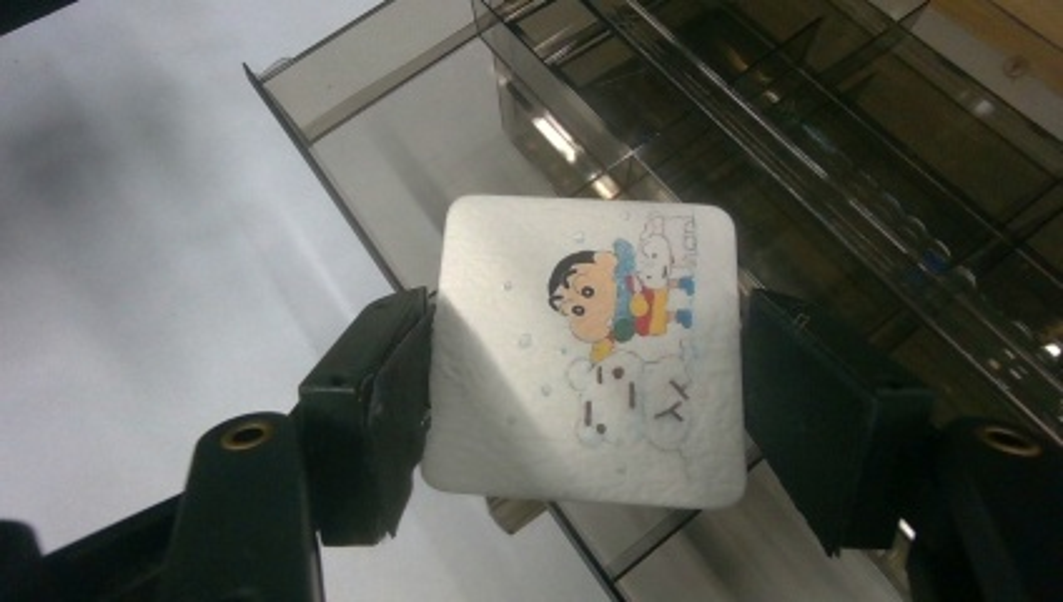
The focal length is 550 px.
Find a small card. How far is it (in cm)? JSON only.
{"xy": [587, 369], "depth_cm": 8.5}
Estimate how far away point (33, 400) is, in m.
0.21
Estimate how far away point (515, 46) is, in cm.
16.8
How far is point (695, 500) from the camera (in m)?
0.08
